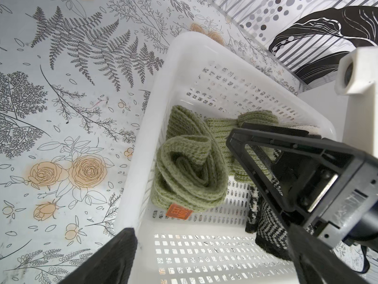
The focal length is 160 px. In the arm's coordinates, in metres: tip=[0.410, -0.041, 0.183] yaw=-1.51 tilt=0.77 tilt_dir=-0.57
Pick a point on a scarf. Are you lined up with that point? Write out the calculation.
Scarf: pixel (189, 172)
Spot straight below the gripper: (166, 201)
Gap right in the image ≈ 0.022 m
Gap up in the image ≈ 0.031 m
Image right, in the arm's axes = (cos(yaw), sin(yaw)) = (cos(-1.51), sin(-1.51)) = (0.061, -0.998)
Image up, in the arm's axes = (-sin(yaw), cos(yaw)) = (0.998, 0.061)
Move = gap right × image right + gap up × image up = 0.022 × (0.061, -0.998) + 0.031 × (0.998, 0.061) = (0.032, -0.020) m
Goal = tip + move = (0.410, -0.041) + (0.032, -0.020) = (0.442, -0.061) m
Length of the move = √(0.032² + (-0.020)²) = 0.038 m
Lined up (within 0.02 m)? 0.038 ≥ 0.02, so no
